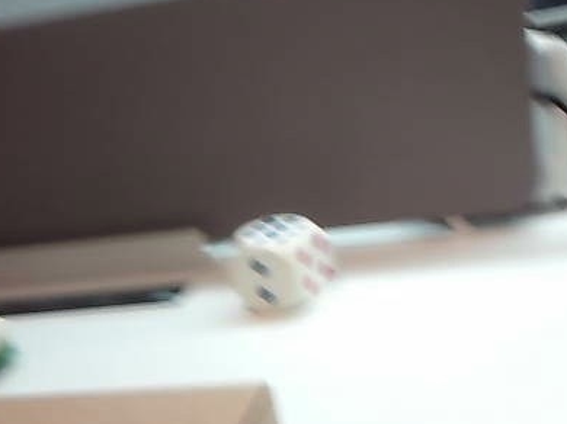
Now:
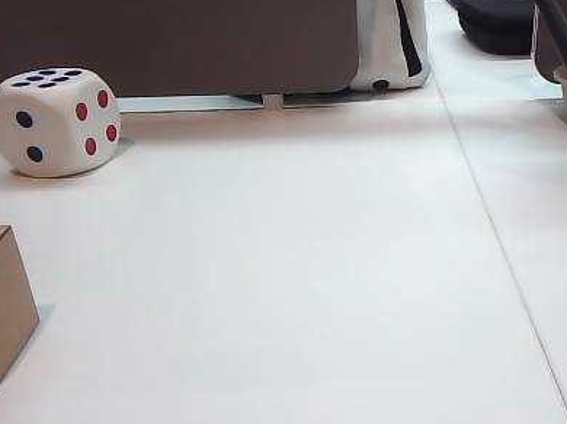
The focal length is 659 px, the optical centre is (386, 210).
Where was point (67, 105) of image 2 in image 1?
[291, 253]
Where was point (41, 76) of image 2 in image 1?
[266, 224]
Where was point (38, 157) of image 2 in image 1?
[267, 297]
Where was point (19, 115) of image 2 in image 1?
[253, 263]
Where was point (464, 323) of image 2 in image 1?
out of view
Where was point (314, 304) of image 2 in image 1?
out of view
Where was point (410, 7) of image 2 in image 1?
out of view
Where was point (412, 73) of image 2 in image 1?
out of view
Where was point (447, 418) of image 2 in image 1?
out of view
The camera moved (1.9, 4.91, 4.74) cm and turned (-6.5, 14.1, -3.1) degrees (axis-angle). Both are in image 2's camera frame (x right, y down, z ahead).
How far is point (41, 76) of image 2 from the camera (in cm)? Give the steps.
Same point in image 1: (266, 224)
Lens distortion: small
Corrected for the turn = (266, 224) rotated by (6.5, -14.1, 3.1) degrees = (87, 135)
Parallax in y = 135 - 76 = 59 px
Pixels from centre = 135 - 210 = -75 px
Depth = (focal length * move down - pixels from centre * move ahead) / parallax = (659 * 4.91 - (-75) * 4.74) / 59 = (3235.69 - (-355.5)) / 59 = 3591.19 / 59 = 60.9 cm
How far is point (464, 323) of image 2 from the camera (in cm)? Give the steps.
Same point in image 1: out of view, so can't triangulate
Depth by eye ~ 39.1 cm
